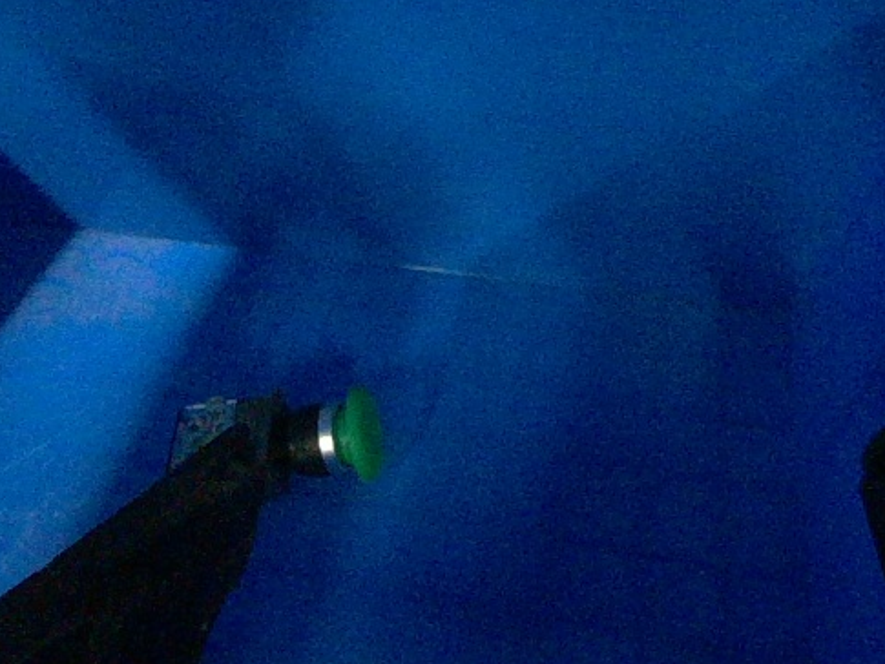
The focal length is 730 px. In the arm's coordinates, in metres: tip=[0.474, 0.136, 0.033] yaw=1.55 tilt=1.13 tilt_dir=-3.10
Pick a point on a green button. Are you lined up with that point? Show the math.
Green button: pixel (329, 433)
Spot straight below the gripper: (584, 649)
Offset right in the image ≈ -0.092 m
Offset up in the image ≈ 0.071 m
Image right, in the arm's axes = (cos(yaw), sin(yaw)) = (cos(1.55), sin(1.55)) = (0.021, 1.000)
Image up, in the arm's axes = (-sin(yaw), cos(yaw)) = (-1.000, 0.021)
Move = offset right · image right + offset up · image up = -0.092 · (0.021, 1.000) + 0.071 · (-1.000, 0.021) = (-0.073, -0.091) m
New position = tip + move = (0.474, 0.136) + (-0.073, -0.091) = (0.401, 0.045) m
Length of the move = √((-0.073)² + (-0.091)²) = 0.117 m
Lined up (within 0.02 m)? 0.117 ≥ 0.02, so no
